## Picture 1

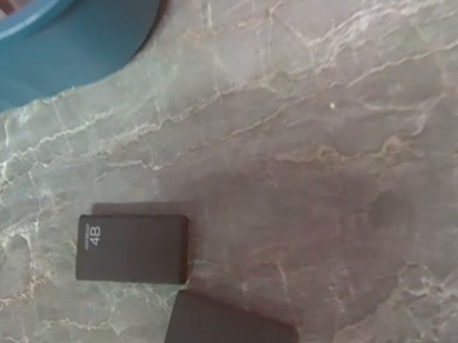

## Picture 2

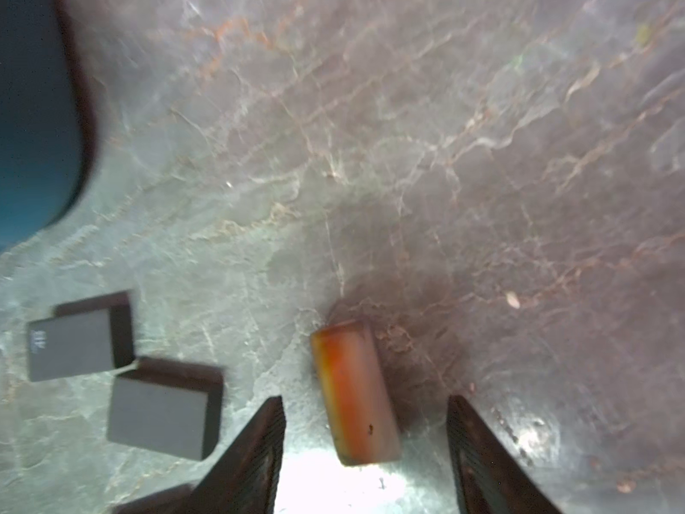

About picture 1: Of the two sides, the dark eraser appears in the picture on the left.
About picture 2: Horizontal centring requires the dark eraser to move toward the right.
